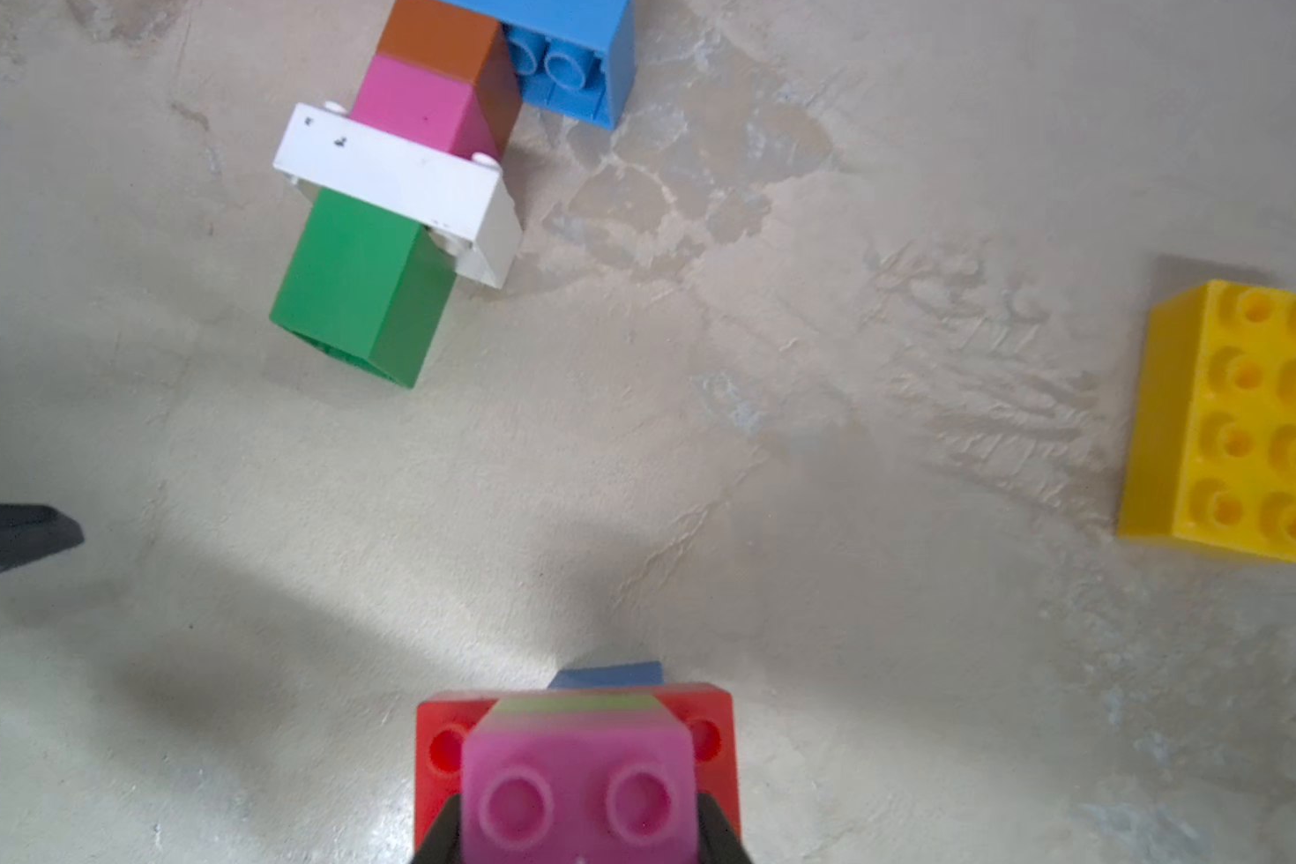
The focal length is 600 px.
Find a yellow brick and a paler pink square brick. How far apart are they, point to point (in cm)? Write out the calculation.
Yellow brick: pixel (1231, 458), depth ≈ 14.8 cm
Paler pink square brick: pixel (578, 832), depth ≈ 7.9 cm
Gap in the image plane ≈ 17.0 cm
Depth gap = 14.8 - 7.9 = 6.9 cm
Straight-line distance = √(gap in the image plane² + depth gap²) = √(17.0² + 6.9²) = 18.3 cm
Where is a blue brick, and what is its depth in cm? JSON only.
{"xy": [602, 28], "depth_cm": 16.4}
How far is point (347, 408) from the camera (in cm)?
19.8
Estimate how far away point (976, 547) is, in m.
0.17
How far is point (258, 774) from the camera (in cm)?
19.1
